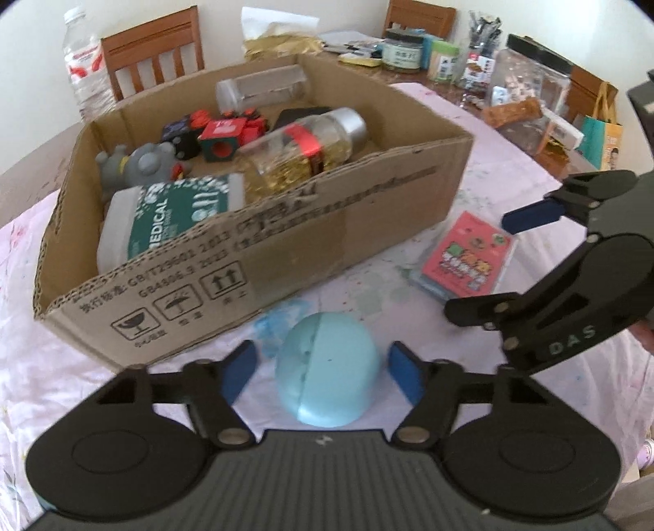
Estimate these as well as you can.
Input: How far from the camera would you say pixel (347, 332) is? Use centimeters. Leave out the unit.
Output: 13.9
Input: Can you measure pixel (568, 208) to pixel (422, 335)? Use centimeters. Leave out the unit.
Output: 13.3
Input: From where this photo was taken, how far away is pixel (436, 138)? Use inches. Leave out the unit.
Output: 7.1
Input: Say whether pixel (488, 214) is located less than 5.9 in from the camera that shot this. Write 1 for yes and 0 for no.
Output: 0
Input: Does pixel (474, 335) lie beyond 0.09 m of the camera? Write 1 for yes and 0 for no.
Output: 1
